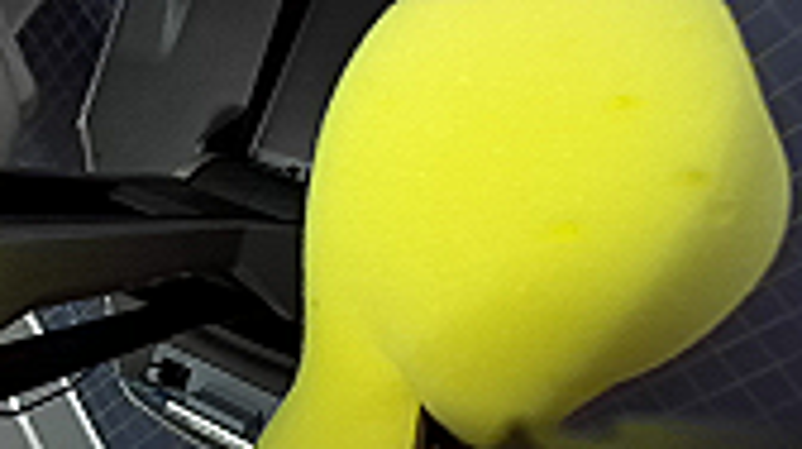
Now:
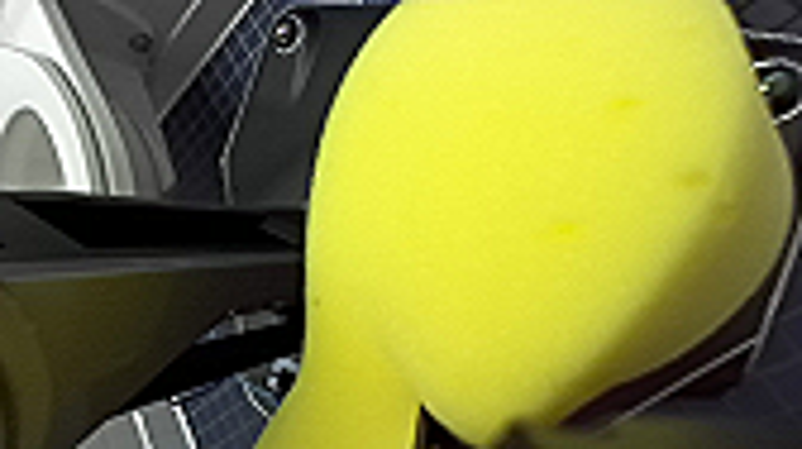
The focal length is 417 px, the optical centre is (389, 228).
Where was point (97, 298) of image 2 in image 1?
out of view
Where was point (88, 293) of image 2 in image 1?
out of view
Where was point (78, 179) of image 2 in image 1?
out of view
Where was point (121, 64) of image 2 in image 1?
out of view
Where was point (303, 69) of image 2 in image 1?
[176, 11]
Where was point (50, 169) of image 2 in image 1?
out of view
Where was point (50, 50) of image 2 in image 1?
out of view
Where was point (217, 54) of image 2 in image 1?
out of view
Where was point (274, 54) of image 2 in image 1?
out of view
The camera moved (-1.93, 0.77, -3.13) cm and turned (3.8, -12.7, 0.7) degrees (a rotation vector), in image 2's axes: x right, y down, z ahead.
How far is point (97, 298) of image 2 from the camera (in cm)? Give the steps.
Match in image 1: out of view, so can't triangulate
Estimated depth ≈ 14.8 cm
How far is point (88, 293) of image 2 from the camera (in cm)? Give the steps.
Match in image 1: out of view, so can't triangulate
Estimated depth ≈ 14.4 cm
